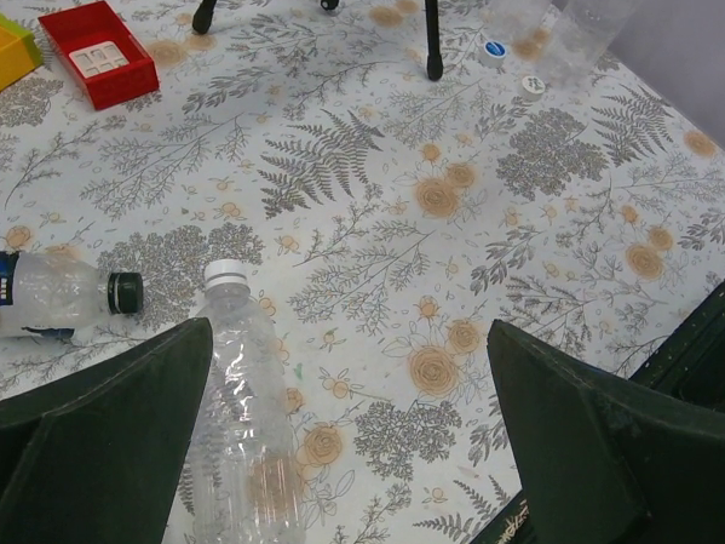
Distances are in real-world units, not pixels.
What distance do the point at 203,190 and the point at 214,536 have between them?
0.893 ft

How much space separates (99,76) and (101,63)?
0.061m

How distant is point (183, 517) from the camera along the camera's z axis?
0.998 feet

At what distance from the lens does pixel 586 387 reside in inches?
3.62

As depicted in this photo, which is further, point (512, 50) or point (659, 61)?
point (659, 61)

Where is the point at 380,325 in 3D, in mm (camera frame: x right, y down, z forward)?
(15, 44, 392)

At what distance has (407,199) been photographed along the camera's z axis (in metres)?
0.455

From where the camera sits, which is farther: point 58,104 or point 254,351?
point 58,104

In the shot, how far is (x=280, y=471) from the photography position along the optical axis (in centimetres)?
32.8

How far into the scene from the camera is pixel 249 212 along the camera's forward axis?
417 mm

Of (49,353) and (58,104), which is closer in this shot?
(49,353)

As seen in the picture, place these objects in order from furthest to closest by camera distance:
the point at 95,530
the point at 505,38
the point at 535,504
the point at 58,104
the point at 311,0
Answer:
the point at 505,38 > the point at 311,0 > the point at 58,104 > the point at 535,504 > the point at 95,530

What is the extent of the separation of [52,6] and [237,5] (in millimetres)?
189

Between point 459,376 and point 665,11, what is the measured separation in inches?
22.02

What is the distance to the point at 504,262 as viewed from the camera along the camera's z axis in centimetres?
44.4

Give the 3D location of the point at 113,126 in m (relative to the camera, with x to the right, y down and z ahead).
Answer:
(-0.229, -0.133, 0.430)

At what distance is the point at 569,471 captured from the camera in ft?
0.308

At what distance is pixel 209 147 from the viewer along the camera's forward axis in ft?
1.442

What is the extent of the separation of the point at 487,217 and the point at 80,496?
0.429 meters

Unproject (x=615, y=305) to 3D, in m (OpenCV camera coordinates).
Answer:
(0.237, 0.032, 0.446)

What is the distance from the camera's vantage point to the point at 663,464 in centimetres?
6.5

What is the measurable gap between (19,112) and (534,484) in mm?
503

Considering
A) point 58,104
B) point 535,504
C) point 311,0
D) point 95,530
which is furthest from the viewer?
point 311,0
